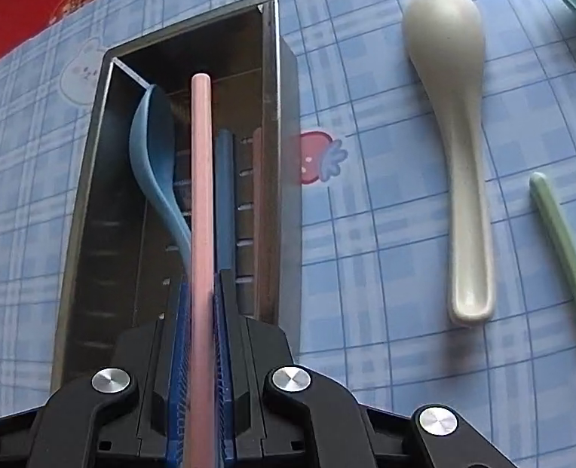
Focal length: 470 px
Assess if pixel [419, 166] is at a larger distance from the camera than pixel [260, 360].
Yes

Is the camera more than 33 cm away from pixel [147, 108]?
No

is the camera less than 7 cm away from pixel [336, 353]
No

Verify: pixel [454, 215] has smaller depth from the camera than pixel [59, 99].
Yes

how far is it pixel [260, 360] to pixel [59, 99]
26.5 cm

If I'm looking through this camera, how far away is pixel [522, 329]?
14.5 cm

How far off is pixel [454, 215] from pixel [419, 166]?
2.6 cm

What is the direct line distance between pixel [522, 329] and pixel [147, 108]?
17.5 cm

